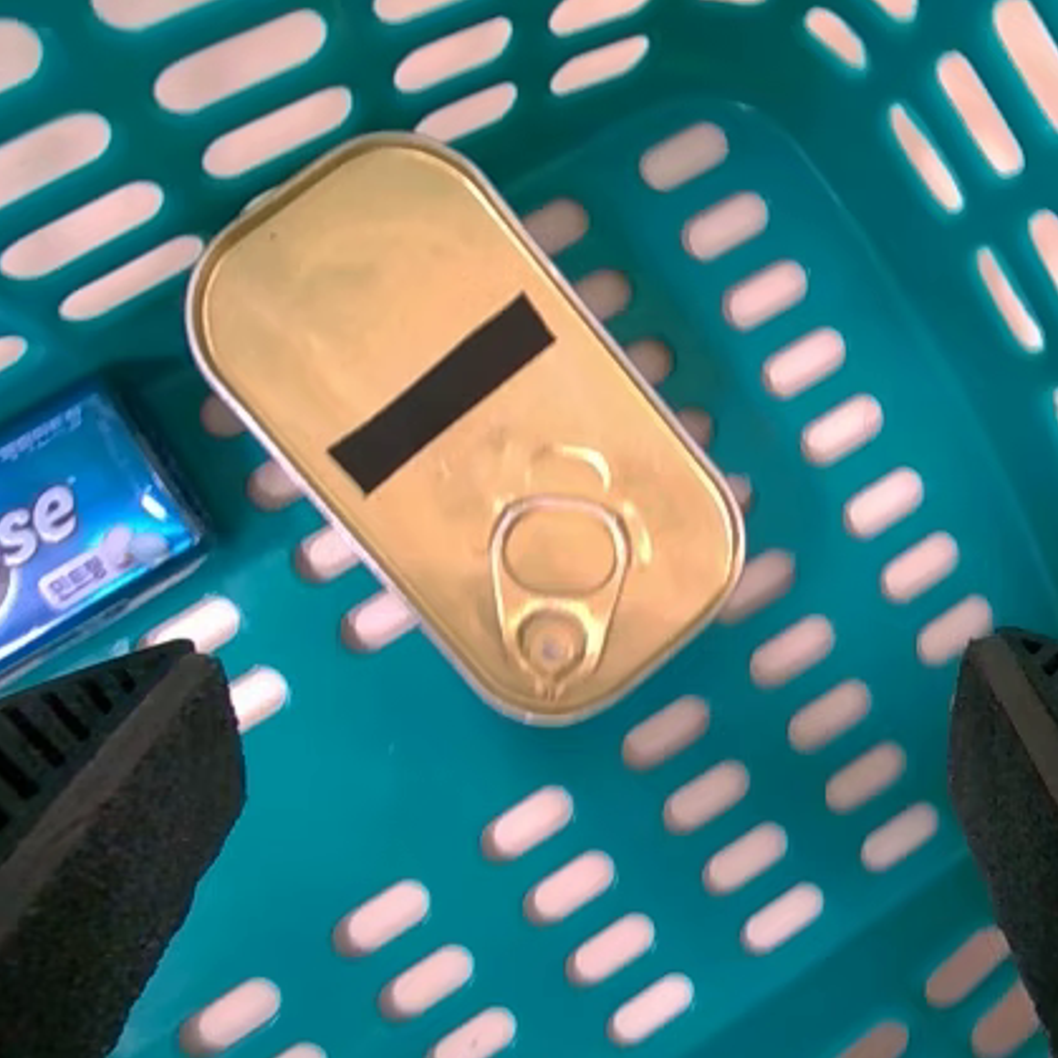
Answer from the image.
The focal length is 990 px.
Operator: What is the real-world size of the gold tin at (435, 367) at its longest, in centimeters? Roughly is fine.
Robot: It measures roughly 10 cm.
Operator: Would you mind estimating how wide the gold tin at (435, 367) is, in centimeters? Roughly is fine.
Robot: Roughly 6 cm.
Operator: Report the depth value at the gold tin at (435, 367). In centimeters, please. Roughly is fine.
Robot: Around 17 cm.
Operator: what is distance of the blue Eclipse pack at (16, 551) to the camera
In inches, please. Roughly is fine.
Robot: I'd estimate 7 in.
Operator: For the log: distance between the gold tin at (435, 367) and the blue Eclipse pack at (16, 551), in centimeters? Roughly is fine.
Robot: I get 9 cm.
